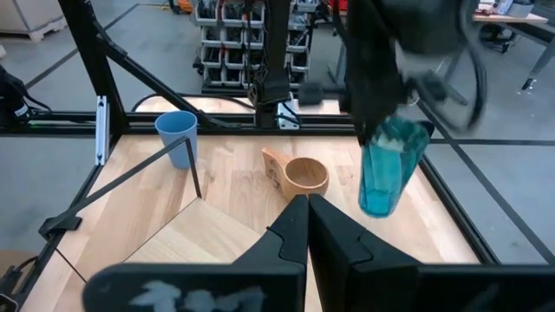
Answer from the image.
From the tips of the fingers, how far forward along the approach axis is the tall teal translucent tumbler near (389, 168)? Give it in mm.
296
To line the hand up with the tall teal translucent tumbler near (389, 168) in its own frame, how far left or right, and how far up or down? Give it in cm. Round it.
right: 16 / down: 11
